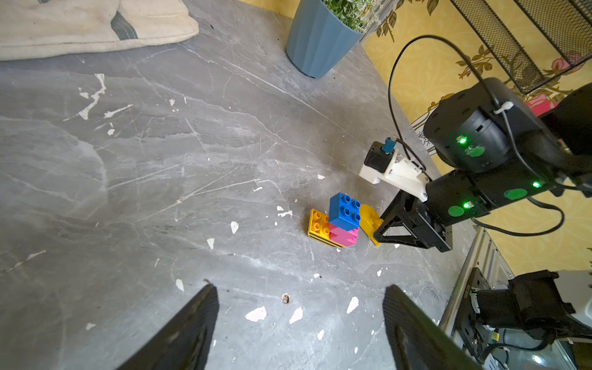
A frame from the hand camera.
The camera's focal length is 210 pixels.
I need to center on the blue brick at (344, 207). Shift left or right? Right
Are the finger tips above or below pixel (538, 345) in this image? Above
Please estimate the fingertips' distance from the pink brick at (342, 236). Around 0.183 m
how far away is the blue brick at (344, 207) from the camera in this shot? Around 0.235 m
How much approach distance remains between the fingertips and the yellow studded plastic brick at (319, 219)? Around 0.169 m
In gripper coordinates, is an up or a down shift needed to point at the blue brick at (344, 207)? Down
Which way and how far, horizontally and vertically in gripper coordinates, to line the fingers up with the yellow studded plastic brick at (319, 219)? Right: 0.030 m, down: 0.086 m
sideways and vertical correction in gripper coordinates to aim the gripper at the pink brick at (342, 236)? Right: 0.058 m, down: 0.095 m
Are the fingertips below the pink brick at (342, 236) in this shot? Yes
